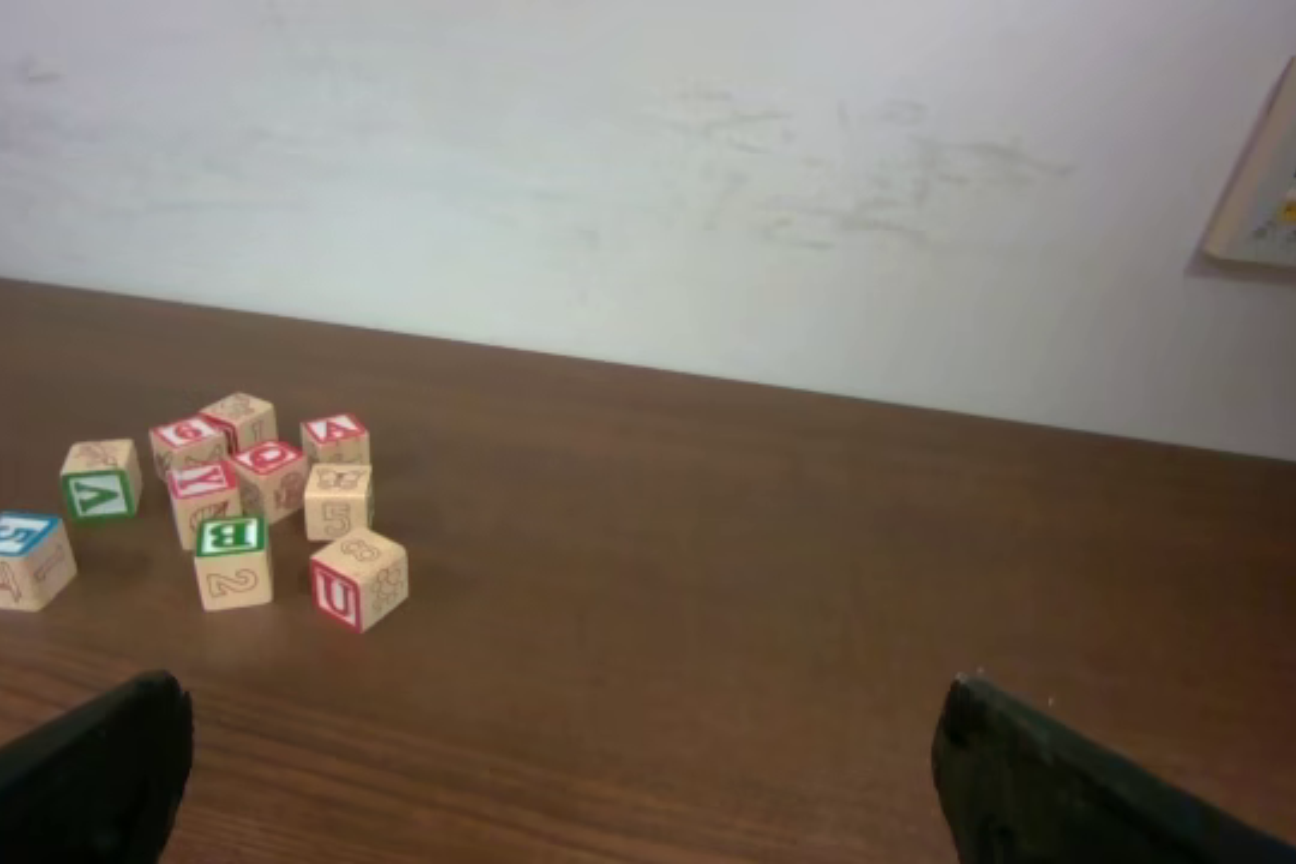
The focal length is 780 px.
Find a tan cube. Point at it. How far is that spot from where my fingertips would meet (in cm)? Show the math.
Where the fingertips would meet: pixel (557, 715), depth: about 9.5 cm
Tan cube: pixel (361, 589), depth: about 33.8 cm
Forward = object depth - fingertip depth = 33.8 - 9.5 = 24.3 cm
Right of the fingertips: about -8.6 cm
Down from the fingertips: about 3.5 cm
Straight-line distance = sqrt(forward^2 + right^2 + down^2) = sqrt(24.3^2 + (-8.6)^2 + 3.5^2) = 26.0 cm
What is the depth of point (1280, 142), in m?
0.503
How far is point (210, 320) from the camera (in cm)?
66.9
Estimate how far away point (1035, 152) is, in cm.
53.2
